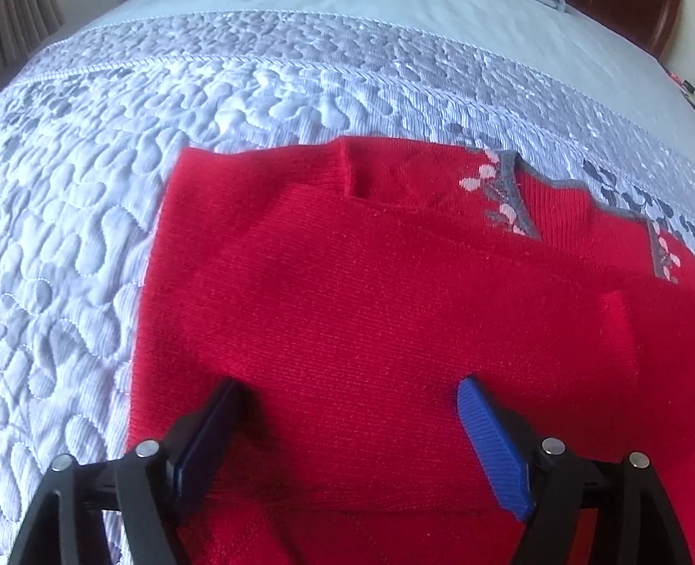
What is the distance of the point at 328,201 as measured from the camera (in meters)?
0.137

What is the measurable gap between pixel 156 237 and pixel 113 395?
0.222 ft

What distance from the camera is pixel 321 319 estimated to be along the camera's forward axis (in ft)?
0.375

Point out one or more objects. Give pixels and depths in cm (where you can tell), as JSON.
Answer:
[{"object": "red knitted sweater", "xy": [377, 301], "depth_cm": 12.0}, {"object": "grey-white patterned quilt", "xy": [50, 246]}]

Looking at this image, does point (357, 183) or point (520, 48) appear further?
point (520, 48)

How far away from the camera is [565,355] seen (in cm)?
11.8

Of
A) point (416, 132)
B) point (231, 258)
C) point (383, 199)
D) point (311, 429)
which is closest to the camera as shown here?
point (311, 429)

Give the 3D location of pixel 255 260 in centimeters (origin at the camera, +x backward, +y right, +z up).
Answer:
(-12.0, -3.4, 0.8)

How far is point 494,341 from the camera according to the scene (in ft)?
0.385

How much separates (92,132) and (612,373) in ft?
1.144

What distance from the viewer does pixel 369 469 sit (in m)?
0.095

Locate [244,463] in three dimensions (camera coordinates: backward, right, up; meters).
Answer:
(-0.094, -0.034, -0.059)

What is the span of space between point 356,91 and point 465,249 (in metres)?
0.154

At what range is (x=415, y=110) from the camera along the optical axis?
21.4cm

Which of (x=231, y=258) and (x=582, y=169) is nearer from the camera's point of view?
(x=231, y=258)

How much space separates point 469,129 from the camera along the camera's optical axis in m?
0.216

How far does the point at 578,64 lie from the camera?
35.9cm

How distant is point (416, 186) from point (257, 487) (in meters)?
0.156
